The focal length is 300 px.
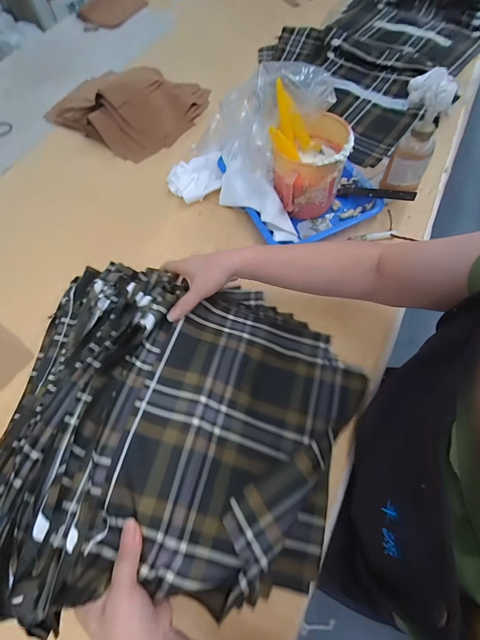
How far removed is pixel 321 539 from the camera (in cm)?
33.9

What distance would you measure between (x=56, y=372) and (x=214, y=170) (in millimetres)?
467

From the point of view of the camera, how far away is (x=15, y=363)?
47.8 centimetres

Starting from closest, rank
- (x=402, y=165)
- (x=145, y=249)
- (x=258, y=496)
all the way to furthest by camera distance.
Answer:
(x=258, y=496)
(x=402, y=165)
(x=145, y=249)

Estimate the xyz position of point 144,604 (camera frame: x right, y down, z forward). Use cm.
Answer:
(-8.4, 25.1, 26.5)

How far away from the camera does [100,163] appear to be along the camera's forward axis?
2.148ft

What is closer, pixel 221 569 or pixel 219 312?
pixel 221 569

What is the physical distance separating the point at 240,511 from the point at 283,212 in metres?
0.437

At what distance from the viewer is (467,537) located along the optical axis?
19.0 centimetres

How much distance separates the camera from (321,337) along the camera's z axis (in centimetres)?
44.7

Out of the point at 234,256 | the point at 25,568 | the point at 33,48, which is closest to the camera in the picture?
the point at 25,568

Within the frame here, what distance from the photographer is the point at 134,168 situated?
66.6 cm

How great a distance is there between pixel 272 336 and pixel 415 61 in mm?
716

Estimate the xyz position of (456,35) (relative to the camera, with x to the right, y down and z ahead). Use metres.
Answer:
(0.518, -0.680, 0.720)

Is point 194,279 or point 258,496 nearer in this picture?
point 258,496

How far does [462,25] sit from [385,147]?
46.3cm

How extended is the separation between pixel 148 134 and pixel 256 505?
2.453 ft

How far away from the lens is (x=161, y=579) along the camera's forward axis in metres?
0.281

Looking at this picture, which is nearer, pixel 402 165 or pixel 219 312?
pixel 219 312

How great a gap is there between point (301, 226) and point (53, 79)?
3.370ft

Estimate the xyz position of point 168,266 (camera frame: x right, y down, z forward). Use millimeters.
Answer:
(-106, -78, 443)

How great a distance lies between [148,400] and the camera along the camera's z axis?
0.351 meters

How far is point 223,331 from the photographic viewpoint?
0.430 meters
